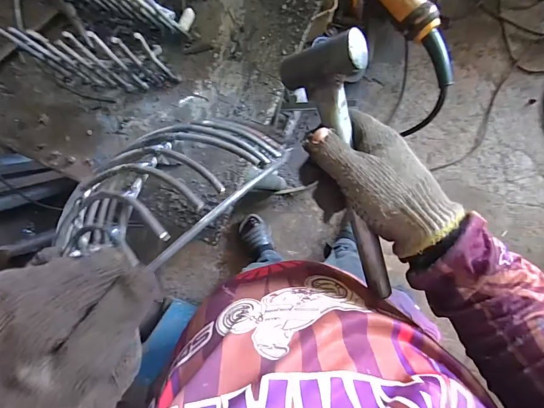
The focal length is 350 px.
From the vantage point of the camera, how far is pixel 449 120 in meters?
1.186

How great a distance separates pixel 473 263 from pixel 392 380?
0.108 metres

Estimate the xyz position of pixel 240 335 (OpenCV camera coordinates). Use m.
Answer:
(-0.024, 0.103, 0.270)

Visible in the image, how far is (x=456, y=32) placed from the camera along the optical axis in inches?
45.68

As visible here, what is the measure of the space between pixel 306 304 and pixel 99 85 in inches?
13.41

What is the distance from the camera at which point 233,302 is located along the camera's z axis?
1.017 feet

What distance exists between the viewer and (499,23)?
1.120m

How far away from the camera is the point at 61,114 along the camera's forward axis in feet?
1.336

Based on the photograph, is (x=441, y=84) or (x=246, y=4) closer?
(x=441, y=84)

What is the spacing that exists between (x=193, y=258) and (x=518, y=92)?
4.183 feet

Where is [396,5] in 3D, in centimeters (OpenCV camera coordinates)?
(11.3, -18.1, 31.5)

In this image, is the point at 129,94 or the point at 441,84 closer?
the point at 441,84

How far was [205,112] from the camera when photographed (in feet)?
1.262

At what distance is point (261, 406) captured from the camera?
22.3cm

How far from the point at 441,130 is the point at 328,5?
1.851 ft

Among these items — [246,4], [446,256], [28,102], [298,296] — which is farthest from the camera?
[28,102]

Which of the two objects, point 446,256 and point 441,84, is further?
point 441,84

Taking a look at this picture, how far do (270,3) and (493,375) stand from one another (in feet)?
1.361

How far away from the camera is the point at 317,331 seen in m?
0.264

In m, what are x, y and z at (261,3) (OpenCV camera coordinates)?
(-0.011, -0.216, 0.374)

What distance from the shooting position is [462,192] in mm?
1193

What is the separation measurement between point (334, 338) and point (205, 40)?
0.331 m

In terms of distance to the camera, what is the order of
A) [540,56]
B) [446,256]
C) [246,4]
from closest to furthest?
[446,256], [246,4], [540,56]
